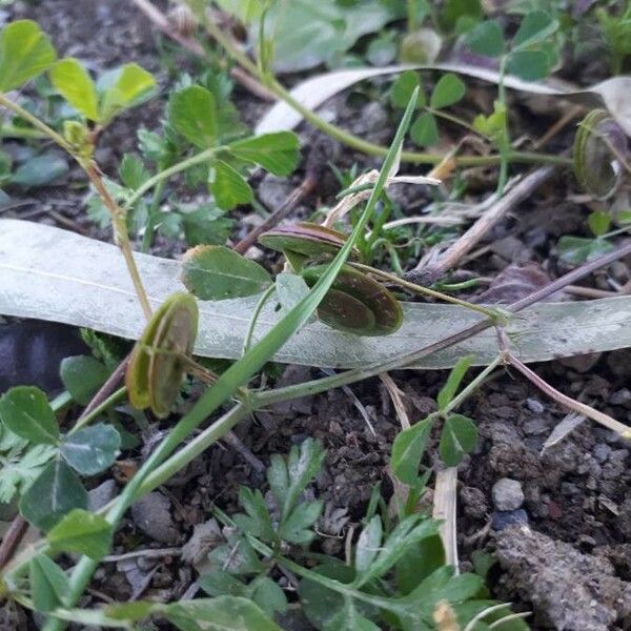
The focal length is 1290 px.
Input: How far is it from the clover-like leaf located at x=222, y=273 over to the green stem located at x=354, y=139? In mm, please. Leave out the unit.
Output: 51
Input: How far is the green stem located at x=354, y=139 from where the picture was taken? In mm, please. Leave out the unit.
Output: 203
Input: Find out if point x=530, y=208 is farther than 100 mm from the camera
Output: yes
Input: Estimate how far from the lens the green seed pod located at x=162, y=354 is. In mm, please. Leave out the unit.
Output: 146
